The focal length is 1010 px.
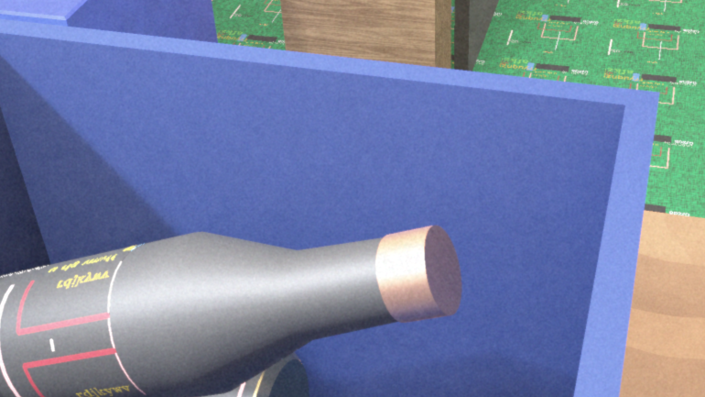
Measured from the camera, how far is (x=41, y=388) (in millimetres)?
378

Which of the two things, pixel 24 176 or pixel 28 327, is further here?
pixel 24 176

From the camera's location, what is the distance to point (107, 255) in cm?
38.2

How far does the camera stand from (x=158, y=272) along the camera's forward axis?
1.161 feet

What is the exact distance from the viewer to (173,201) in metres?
0.473

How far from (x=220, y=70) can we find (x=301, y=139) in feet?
0.145

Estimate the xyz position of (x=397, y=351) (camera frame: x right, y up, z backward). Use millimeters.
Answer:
(22, -74, -490)

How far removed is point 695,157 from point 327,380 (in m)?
1.876

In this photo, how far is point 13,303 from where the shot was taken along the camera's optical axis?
384 millimetres

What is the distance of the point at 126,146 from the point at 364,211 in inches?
4.45

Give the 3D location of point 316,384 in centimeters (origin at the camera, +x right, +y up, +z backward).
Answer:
(-1.9, -9.6, -52.4)

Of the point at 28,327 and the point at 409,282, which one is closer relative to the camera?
the point at 409,282

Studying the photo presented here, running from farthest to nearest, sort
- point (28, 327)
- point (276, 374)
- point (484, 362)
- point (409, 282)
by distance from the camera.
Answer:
point (484, 362), point (276, 374), point (28, 327), point (409, 282)

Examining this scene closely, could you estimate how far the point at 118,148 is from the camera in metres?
0.463

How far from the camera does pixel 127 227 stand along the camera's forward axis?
1.620 ft

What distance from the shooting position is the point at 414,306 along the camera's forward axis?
325mm

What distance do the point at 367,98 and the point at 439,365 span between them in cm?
15.0

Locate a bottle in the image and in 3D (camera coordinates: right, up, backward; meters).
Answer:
(178,318), at (-0.059, -0.041, -0.346)
